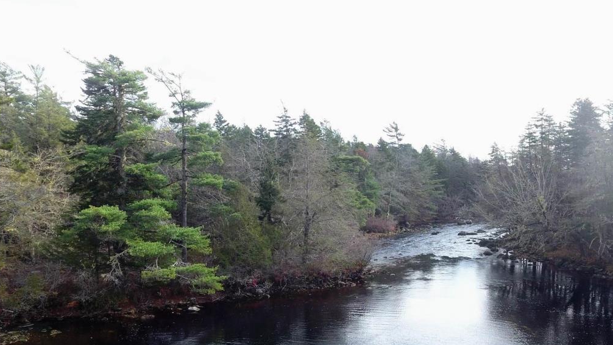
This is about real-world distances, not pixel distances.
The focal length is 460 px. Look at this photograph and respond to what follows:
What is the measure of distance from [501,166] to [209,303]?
42.6m

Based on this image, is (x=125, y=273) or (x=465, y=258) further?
(x=465, y=258)

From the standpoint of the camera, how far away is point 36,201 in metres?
23.4

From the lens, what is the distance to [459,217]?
74.3 meters

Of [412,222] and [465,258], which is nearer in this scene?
[465,258]

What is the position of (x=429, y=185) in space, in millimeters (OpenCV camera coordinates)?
(19055, 2164, 71497)

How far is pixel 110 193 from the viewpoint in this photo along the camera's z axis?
2432cm

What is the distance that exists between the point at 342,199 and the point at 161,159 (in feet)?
45.8

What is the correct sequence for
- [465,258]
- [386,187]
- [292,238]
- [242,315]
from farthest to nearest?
1. [386,187]
2. [465,258]
3. [292,238]
4. [242,315]

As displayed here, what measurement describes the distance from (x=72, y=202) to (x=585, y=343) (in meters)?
26.2

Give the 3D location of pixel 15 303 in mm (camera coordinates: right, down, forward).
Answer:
(-13771, 6222, 21652)

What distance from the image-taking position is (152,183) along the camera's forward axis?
25.2 meters

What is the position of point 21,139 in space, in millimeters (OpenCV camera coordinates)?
(-22859, -2513, 37865)

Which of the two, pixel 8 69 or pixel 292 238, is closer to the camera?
pixel 292 238

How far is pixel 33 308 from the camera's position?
22.7 metres

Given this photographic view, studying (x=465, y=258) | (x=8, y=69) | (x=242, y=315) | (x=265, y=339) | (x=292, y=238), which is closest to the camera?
(x=265, y=339)

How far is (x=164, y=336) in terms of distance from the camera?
21.1 metres

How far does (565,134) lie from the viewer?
44.8 meters

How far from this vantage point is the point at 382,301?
27370 millimetres

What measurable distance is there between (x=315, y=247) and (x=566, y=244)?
82.0 feet

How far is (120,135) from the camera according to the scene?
22847 mm

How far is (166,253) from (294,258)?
9466 mm

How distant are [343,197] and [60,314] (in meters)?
19.8
